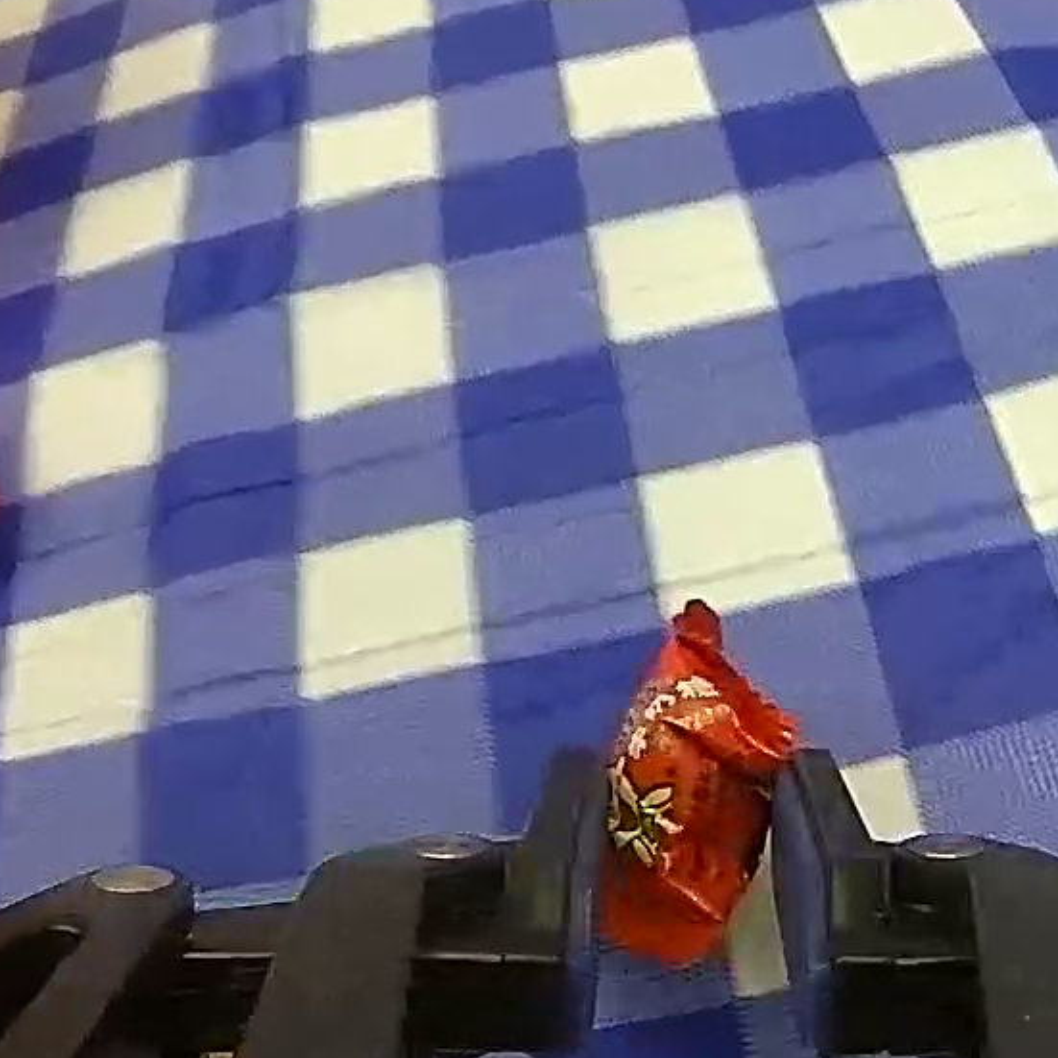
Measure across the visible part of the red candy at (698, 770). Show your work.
Real size ≈ 3.2 cm
Opposite edges: (635, 954), (735, 666)
Apparent size = √((735 - 635)² + (954 - 666)²) = 305 px
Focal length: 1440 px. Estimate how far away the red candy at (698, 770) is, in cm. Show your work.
Distance = focal length × real size / apparent size = 1440 × 3.2 / 305 = 15.1 cm
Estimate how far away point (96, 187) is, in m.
0.293
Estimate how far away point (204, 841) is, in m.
0.193
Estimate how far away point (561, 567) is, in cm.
21.3
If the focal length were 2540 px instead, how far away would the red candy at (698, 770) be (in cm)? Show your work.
Distance = focal length × real size / apparent size = 2540 × 3.2 / 305 = 26.6 cm
